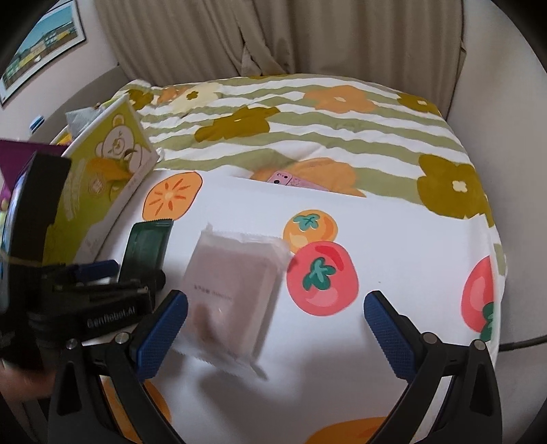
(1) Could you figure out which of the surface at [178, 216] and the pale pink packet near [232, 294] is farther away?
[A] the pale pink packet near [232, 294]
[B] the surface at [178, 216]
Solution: B
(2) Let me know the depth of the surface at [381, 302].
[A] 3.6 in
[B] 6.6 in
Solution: A
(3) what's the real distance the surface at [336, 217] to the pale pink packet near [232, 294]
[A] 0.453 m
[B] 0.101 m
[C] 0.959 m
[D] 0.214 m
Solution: B
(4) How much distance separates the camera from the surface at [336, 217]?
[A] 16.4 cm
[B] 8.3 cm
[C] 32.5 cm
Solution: A
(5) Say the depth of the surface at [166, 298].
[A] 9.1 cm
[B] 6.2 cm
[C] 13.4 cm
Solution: A
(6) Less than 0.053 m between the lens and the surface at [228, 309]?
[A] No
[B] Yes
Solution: A
